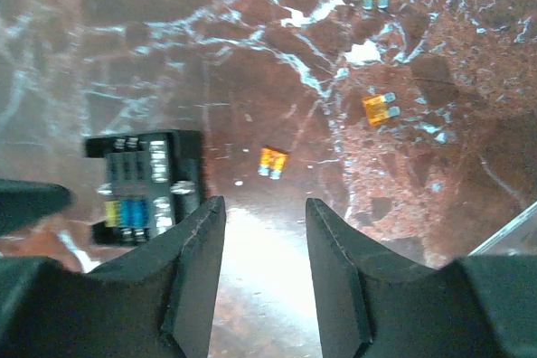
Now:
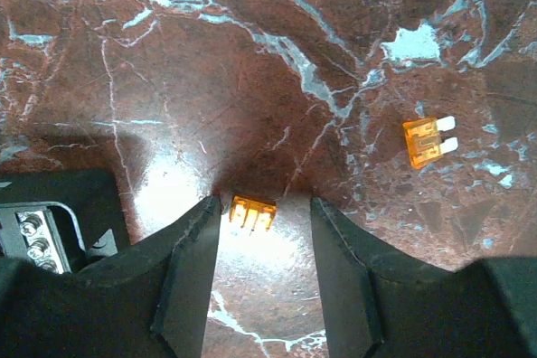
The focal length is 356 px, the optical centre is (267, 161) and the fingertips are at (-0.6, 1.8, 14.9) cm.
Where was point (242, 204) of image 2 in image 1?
[268, 153]
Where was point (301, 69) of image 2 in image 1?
[301, 70]
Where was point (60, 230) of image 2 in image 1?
[169, 150]
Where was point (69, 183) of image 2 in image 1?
[178, 130]
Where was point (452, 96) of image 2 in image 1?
[391, 81]
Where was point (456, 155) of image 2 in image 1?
[400, 119]
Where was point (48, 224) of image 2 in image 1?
[165, 149]
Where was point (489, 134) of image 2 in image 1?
[421, 104]
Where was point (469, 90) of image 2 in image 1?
[402, 77]
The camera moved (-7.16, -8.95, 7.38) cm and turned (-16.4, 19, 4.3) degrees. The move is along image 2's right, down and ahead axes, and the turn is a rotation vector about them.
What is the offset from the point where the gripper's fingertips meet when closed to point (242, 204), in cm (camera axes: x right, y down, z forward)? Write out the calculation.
Match in image 1: (268, 153)
Lens distortion: small
Without the rotation = (268, 153) rotated by (16.4, -19, -4.3) degrees = (137, 48)
Shift in y = 48 - 204 = -156 px
Pixels from centre = 48 - 161 = -113 px
Depth = (focal length * move down - pixels from centre * move ahead) / shift = (356 * (-8.95) - (-113) * 7.38) / (-156) = (-3186.2 - (-833.94)) / (-156) = -2352.26 / (-156) = 15.1 cm
Right of the camera = (x - centre x) * depth / focal length = (242 - 267) * 15.1 / 356 = -1.1 cm
Down from the camera = (y - centre y) * depth / focal length = (204 - 161) * 15.1 / 356 = 1.8 cm
Offset = (right, down, depth) - fingertips = (-1.1, 1.8, 15.1) - (-0.6, 1.8, 14.9) = (-0.5, 0.0, 0.2) cm
Is that point where the fingertips would close? yes
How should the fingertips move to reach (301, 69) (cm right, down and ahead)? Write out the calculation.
Match in image 1: (301, 70)
Lens distortion: small
Without the rotation = (301, 70) rotated by (16.4, -19, -4.3) degrees = (165, -54)
Shift in x = 165 - 301 = -136 px
Pixels from centre = 165 - 267 = -102 px
Depth = (focal length * move right - pixels from centre * move ahead) / shift = (356 * (-7.16) - (-102) * 7.38) / (-136) = (-2548.96 - (-752.76)) / (-136) = -1796.2 / (-136) = 13.2 cm
Right of the camera = (x - centre x) * depth / focal length = (301 - 267) * 13.2 / 356 = 1.3 cm
Down from the camera = (y - centre y) * depth / focal length = (69 - 161) * 13.2 / 356 = -3.4 cm
Offset = (right, down, depth) - fingertips = (1.3, -3.4, 13.2) - (-0.6, 1.8, 14.9) = (1.9, -5.2, -1.7) cm
Is that point where the fingertips would close? no
